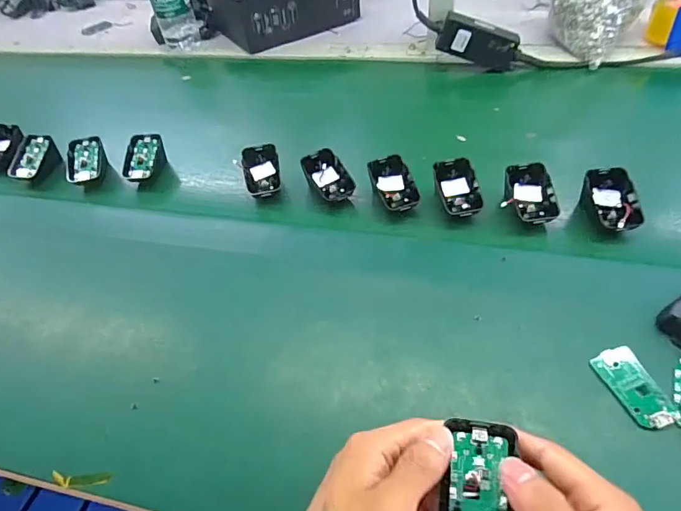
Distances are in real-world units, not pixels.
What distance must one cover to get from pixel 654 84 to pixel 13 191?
991 mm

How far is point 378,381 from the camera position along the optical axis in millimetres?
386

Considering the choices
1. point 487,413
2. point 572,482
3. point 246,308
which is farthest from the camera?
point 246,308

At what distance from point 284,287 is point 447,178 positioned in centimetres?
21.9

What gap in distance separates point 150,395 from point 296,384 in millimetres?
130

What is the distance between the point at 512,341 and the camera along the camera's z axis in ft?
1.309

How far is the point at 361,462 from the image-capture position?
24.8 cm

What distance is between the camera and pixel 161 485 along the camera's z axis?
35.1 cm

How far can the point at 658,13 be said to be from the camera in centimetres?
69.2

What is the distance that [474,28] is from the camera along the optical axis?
669 millimetres

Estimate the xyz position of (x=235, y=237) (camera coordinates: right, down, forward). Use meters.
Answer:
(-0.122, -0.020, 0.515)

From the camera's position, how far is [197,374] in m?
0.406

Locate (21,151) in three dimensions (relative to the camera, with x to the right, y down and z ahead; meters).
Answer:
(-0.454, -0.147, 0.628)

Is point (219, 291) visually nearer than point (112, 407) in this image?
No

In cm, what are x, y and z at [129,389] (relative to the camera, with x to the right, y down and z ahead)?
(-18.9, 12.0, 39.7)

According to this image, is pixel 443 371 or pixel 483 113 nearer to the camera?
pixel 443 371

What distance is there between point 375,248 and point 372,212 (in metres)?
0.067

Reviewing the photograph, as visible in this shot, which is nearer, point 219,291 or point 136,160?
point 219,291

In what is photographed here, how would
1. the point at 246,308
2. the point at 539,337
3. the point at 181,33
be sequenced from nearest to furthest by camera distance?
the point at 539,337, the point at 246,308, the point at 181,33

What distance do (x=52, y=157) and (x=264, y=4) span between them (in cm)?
42.9

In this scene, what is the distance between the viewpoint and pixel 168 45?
0.842 meters

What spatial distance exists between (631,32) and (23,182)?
3.147 ft

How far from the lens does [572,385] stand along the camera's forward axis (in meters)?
0.372
